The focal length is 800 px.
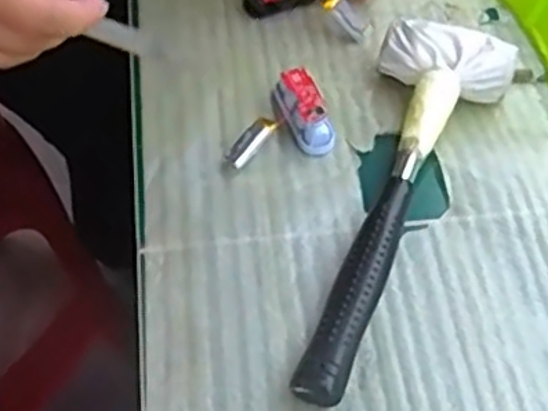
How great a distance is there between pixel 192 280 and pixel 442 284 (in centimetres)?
13.0

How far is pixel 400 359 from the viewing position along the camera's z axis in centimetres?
38.6

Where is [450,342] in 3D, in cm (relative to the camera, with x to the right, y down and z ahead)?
(8.7, 6.8, 39.3)

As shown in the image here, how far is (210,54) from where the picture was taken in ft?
1.724

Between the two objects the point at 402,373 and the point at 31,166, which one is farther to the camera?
the point at 31,166

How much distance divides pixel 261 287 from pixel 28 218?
702mm

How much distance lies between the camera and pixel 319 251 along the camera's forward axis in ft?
1.398

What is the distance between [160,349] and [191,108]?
0.551ft

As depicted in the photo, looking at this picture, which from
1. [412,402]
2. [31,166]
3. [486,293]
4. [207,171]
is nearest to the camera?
[412,402]

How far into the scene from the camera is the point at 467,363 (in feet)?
1.264

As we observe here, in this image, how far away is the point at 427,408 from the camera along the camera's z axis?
1.210 ft

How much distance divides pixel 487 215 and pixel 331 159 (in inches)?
3.65

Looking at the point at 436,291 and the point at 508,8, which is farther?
the point at 508,8

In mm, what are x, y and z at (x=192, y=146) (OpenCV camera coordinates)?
(-48, -34, 474)

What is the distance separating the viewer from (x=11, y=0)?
0.369m

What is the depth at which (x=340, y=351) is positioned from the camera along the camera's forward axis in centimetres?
37.3

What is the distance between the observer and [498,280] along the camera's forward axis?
41.7cm

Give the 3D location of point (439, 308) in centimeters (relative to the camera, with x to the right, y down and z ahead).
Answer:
(8.4, 5.3, 40.6)

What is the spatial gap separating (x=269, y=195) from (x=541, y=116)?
174mm

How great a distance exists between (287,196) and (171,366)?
0.120 metres

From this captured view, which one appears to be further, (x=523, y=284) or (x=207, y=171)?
(x=207, y=171)

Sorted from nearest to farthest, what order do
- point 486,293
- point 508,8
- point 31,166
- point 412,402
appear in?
point 412,402
point 486,293
point 508,8
point 31,166

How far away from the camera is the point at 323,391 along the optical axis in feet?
1.190
